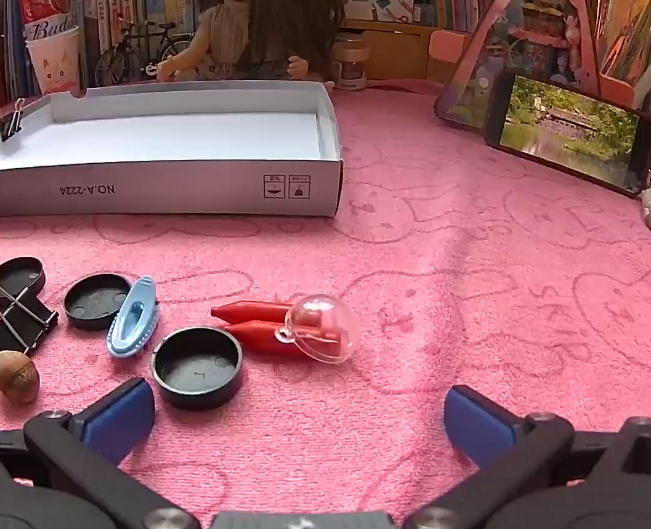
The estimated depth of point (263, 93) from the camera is 436 millimeters.
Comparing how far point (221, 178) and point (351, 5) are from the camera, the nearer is point (221, 178).
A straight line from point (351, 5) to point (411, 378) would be 543 millimeters long.
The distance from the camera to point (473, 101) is 433 millimeters.
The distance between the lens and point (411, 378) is 170 millimeters.
